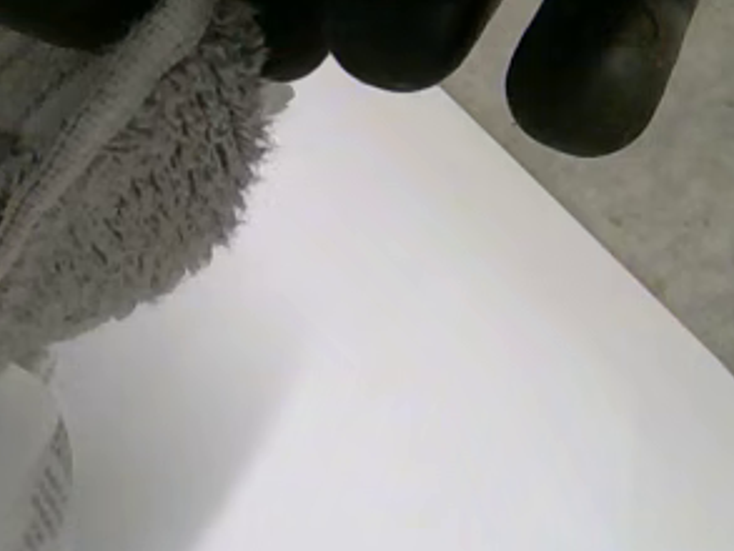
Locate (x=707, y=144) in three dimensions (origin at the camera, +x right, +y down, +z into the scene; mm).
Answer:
(221, -87, 660)

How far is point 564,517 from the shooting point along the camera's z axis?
0.41 meters

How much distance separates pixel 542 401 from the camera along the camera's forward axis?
18.21 inches

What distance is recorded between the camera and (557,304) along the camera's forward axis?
0.57 metres

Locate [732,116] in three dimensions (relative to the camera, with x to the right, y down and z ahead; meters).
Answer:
(0.234, -0.103, 0.649)

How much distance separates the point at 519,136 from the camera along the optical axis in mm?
682

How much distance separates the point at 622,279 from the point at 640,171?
7.3 centimetres

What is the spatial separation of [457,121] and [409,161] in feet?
0.38

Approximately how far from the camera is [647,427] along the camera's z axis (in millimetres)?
541

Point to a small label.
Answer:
(41,507)

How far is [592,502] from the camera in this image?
0.43m

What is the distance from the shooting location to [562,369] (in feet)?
1.66

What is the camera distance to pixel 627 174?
680 mm
